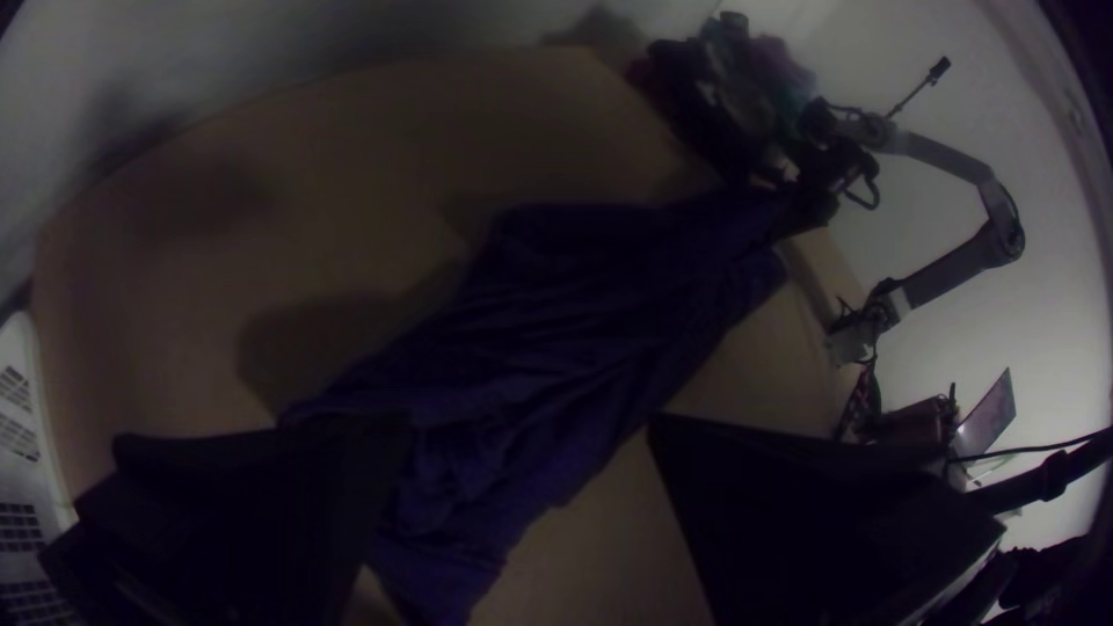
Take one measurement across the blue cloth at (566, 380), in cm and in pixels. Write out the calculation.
Actual span ~ 18.3 cm
Opposite edges: (464, 285), (627, 437)
Span in the image = sqrt((627 - 464)**2 + (437 - 285)**2) = 223 px
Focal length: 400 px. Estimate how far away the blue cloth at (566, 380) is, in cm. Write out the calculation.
Distance = focal length * actual span / span in the image = 400 * 18.3 / 223 = 32.8 cm
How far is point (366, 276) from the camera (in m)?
0.31
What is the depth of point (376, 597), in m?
0.22
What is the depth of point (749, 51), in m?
0.44
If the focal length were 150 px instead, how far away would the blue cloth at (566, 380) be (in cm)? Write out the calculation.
Distance = focal length * actual span / span in the image = 150 * 18.3 / 223 = 12.3 cm
